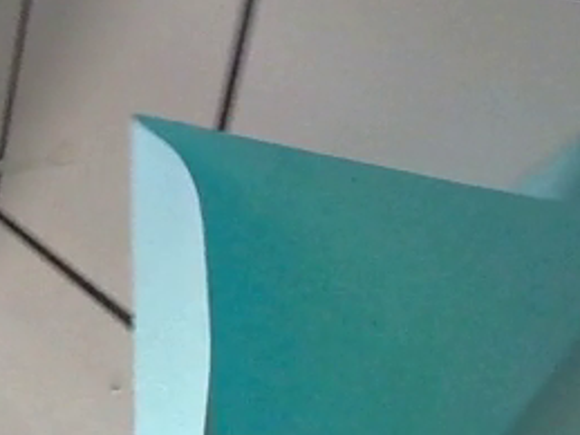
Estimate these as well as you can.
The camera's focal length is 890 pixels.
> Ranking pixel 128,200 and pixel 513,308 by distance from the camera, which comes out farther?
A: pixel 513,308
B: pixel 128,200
B: pixel 128,200
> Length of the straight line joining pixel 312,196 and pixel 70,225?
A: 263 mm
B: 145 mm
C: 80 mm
B: 145 mm
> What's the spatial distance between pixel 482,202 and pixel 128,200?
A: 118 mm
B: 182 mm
A: 118 mm
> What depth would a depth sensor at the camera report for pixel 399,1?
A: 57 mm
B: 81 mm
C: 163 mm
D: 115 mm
C: 163 mm
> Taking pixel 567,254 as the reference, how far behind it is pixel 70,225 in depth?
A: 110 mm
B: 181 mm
A: 110 mm
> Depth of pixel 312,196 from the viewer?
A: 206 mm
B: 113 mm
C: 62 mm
B: 113 mm
